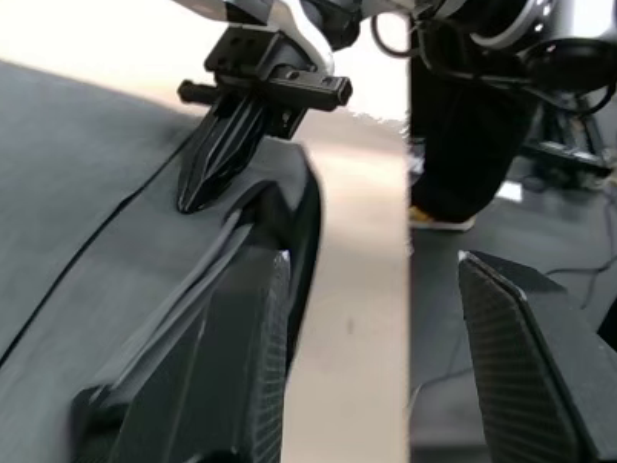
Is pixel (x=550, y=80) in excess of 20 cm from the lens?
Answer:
Yes
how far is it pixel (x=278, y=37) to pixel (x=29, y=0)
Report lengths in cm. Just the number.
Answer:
34.9
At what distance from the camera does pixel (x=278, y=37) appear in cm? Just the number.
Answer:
34.7
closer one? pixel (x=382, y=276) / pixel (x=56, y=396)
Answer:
pixel (x=56, y=396)
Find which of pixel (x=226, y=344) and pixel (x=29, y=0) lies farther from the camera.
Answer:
pixel (x=29, y=0)
